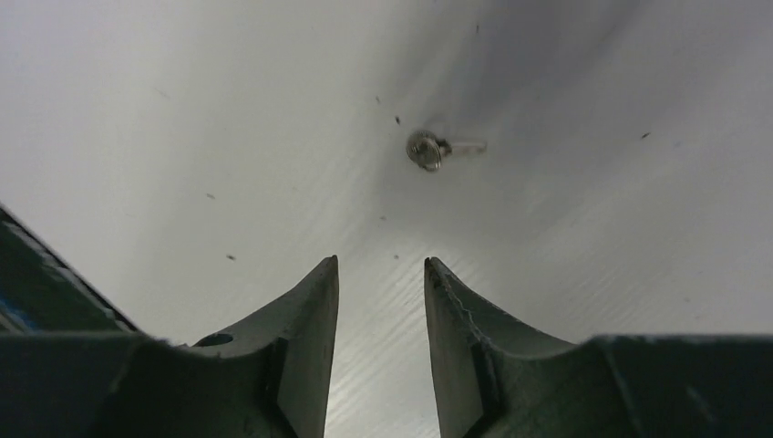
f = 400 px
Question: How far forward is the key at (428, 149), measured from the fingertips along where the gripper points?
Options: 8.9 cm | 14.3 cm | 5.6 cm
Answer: 5.6 cm

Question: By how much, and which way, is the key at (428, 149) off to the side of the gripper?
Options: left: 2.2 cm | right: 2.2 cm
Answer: right: 2.2 cm

